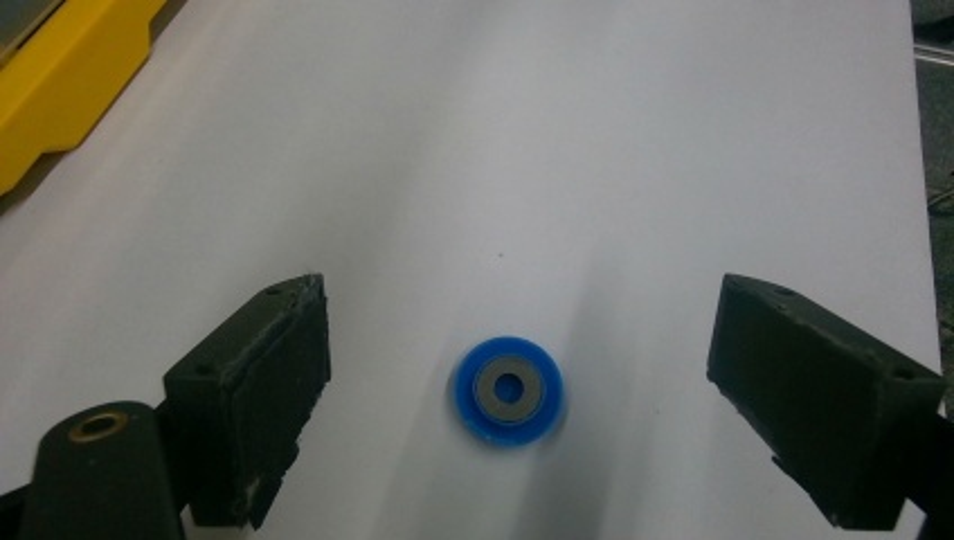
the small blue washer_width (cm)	2.9
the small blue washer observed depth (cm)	13.5
